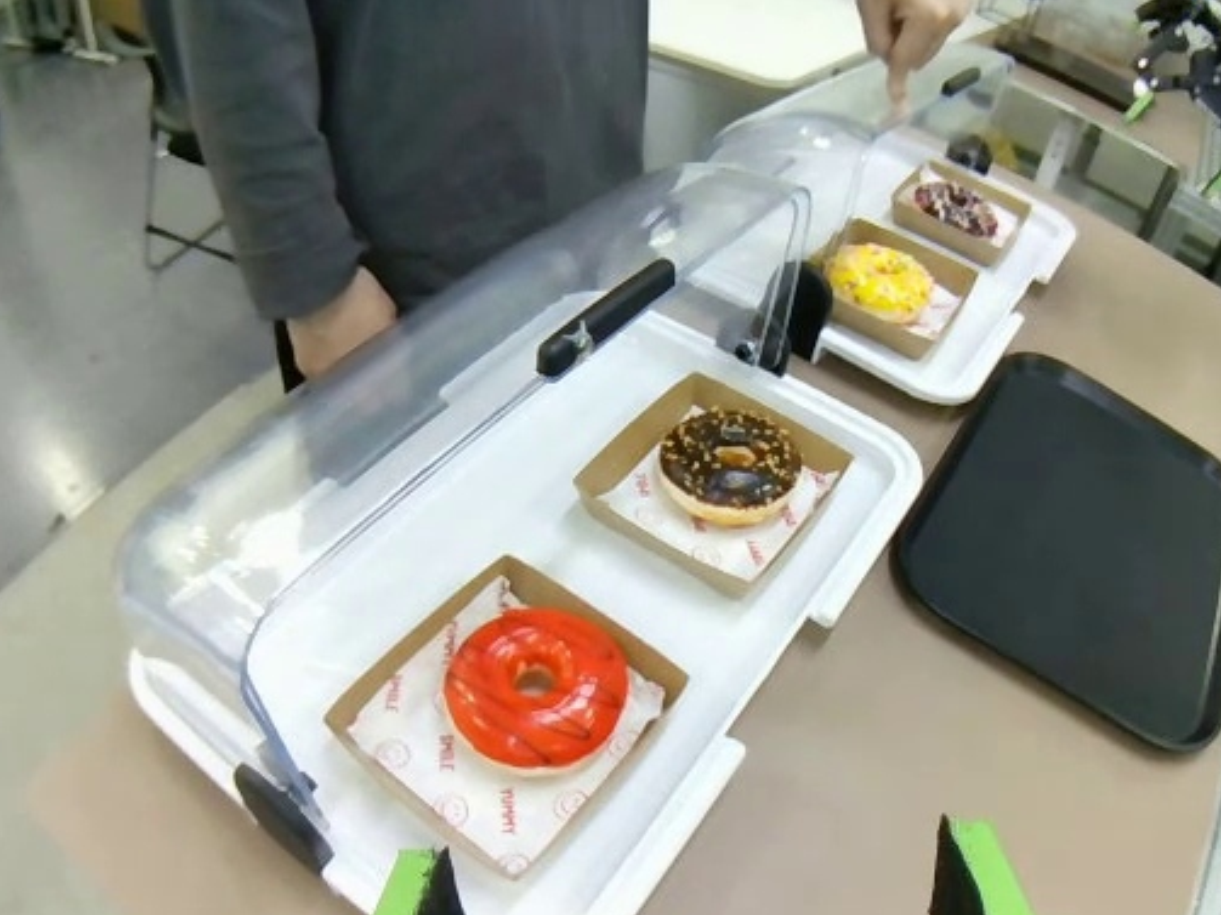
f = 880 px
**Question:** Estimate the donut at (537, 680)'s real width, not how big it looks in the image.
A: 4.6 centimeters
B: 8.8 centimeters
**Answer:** B: 8.8 centimeters

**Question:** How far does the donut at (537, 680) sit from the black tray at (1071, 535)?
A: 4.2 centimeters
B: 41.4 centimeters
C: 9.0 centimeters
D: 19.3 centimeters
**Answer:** B: 41.4 centimeters

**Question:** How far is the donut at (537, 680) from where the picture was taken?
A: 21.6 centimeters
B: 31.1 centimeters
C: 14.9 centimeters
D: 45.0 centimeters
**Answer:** D: 45.0 centimeters

